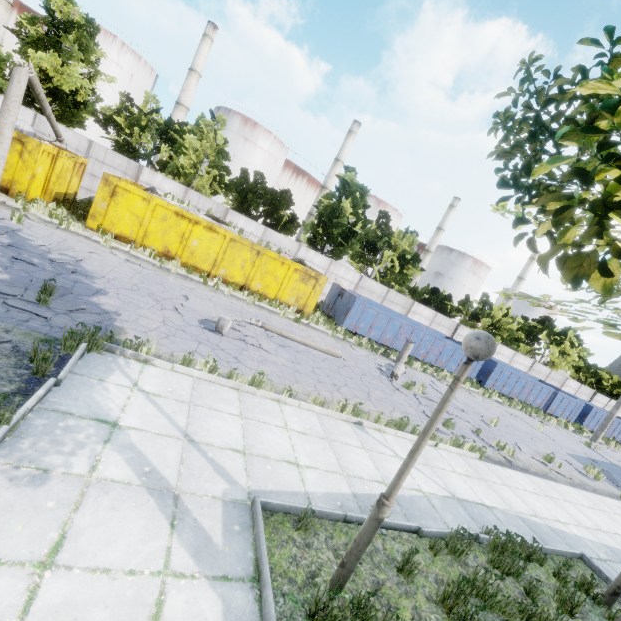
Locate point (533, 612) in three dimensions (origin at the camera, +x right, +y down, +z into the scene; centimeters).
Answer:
(323, 437, 464)

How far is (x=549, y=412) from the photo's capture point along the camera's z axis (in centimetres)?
2718

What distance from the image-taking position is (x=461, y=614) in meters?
4.02

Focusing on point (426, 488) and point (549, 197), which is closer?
point (549, 197)

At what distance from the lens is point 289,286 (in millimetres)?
17750

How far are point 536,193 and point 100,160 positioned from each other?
23.9m

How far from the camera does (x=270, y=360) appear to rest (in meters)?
9.75

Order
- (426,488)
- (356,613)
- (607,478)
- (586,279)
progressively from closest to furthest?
(586,279)
(356,613)
(426,488)
(607,478)

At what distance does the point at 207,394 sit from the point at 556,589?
732cm

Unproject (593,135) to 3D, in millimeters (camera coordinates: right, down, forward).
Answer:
(2142, -1325, 2416)

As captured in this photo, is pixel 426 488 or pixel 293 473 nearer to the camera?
pixel 293 473

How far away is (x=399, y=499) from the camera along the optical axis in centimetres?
611

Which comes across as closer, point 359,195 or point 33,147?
point 33,147

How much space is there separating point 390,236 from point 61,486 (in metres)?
31.6

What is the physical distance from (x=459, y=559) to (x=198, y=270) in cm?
1509

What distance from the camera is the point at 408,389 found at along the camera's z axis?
44.9ft

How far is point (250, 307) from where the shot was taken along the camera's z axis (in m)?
14.8

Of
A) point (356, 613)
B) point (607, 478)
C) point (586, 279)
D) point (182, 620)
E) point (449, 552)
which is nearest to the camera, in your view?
point (586, 279)

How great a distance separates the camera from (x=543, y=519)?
8156 mm

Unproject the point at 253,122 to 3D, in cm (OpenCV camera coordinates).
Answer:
(-844, -2788, 4740)

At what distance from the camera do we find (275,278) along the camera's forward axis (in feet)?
57.1

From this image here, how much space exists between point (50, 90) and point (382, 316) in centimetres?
2432

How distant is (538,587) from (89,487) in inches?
271
